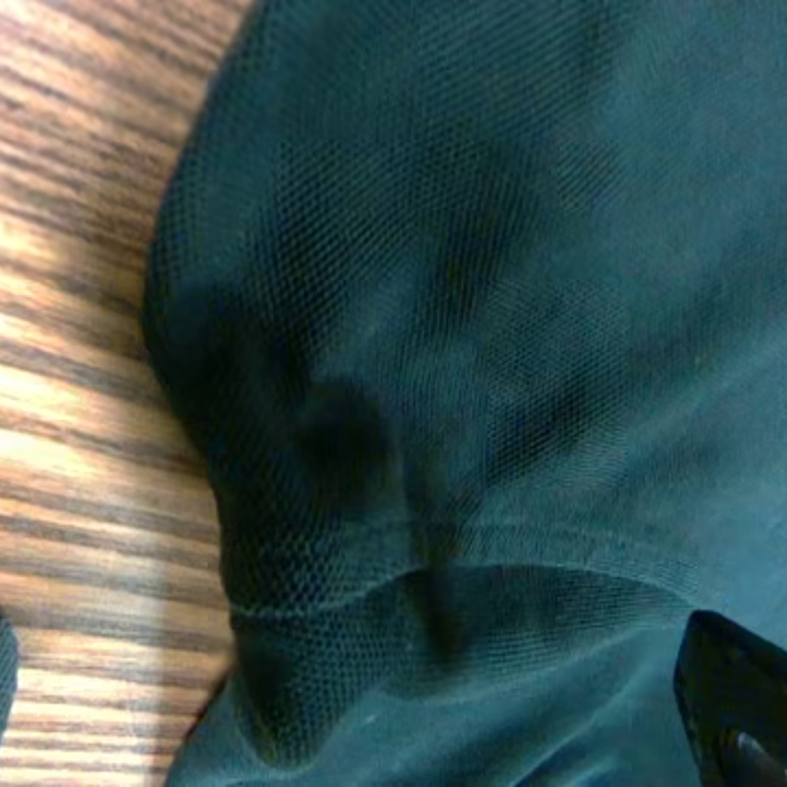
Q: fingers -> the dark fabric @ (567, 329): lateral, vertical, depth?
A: 3.2 centimeters right; 3.6 centimeters up; 2.6 centimeters forward
